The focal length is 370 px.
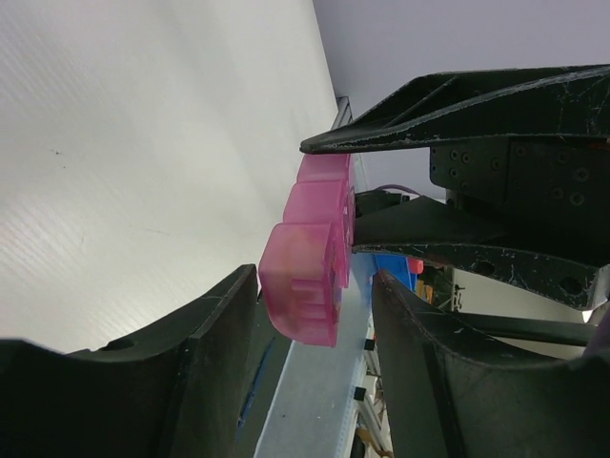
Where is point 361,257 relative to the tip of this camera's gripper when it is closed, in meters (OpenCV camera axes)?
(0.124, 0.047, 0.749)

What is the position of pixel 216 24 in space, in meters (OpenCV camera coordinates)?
(-0.093, -0.205, 0.368)

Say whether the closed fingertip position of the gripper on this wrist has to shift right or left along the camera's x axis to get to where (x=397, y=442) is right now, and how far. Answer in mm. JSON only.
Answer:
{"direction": "right", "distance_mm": 23}

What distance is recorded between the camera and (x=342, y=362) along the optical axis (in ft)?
2.546

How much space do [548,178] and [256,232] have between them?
1.113ft

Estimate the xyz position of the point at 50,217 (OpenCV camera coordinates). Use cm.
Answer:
(-15.8, -0.8, 22.3)

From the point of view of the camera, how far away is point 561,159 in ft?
0.489

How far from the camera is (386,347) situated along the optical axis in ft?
0.376

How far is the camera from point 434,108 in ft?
0.558

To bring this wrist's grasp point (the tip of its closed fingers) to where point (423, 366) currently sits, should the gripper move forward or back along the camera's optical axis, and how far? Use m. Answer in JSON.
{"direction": "back", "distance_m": 0.074}

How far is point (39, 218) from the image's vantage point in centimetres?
21.7

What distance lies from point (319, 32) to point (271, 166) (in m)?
0.297

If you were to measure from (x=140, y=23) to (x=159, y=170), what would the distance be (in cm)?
11.1

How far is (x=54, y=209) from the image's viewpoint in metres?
0.226

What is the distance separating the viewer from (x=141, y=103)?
0.935 ft

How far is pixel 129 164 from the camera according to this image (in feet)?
0.905

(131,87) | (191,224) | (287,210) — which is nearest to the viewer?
(287,210)

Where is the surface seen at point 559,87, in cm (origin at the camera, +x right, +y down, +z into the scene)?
(8.6, -4.9, 12.6)

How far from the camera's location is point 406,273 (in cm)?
100.5

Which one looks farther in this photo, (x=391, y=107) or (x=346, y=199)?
(x=391, y=107)

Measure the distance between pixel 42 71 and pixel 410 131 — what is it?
21.5 centimetres

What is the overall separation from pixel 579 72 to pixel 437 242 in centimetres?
8.1

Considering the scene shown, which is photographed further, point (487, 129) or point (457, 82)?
point (457, 82)

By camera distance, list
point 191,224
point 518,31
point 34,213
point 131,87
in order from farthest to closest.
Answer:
1. point 518,31
2. point 191,224
3. point 131,87
4. point 34,213

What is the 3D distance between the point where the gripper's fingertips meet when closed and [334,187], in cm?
3.7

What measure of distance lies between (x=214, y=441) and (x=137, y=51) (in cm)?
28.7

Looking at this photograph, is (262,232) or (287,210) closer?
(287,210)
